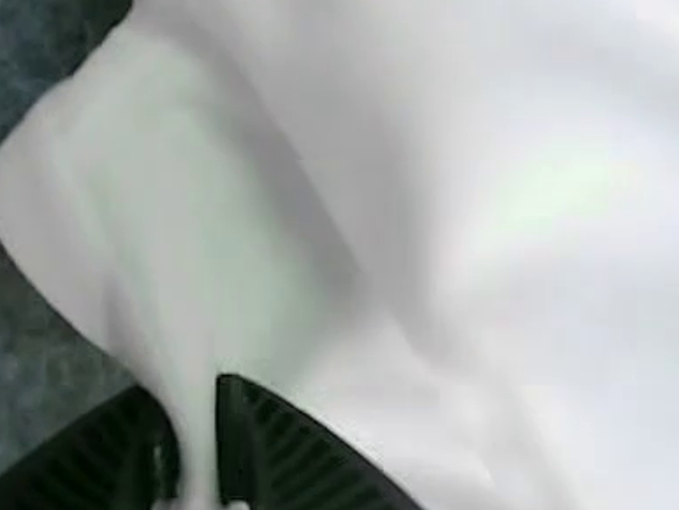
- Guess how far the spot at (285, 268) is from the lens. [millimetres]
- 131 millimetres.
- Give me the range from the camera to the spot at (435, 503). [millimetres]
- 138 millimetres.
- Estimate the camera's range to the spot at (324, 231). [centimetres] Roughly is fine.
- 13 centimetres.
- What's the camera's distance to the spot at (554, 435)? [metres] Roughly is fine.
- 0.14 metres.
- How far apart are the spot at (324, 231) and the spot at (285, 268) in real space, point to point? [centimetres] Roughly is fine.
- 1 centimetre.
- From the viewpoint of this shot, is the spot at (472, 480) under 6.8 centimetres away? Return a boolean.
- False
